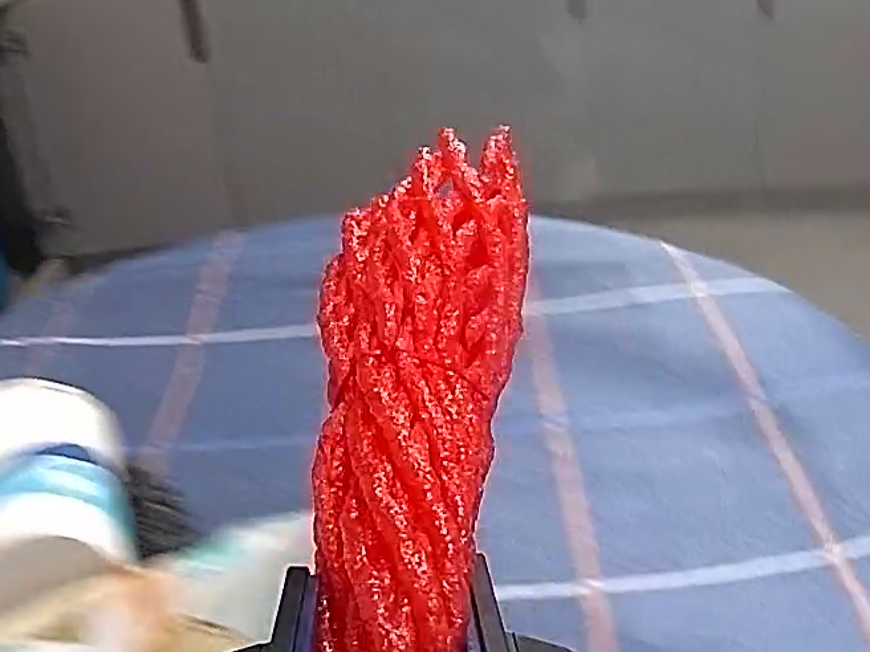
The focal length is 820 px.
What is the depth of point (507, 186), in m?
0.147
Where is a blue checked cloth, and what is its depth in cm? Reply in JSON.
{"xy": [779, 555], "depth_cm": 25.9}
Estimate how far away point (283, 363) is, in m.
0.414
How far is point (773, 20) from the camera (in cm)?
151.2
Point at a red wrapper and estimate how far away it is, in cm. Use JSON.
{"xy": [425, 281], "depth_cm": 13.5}
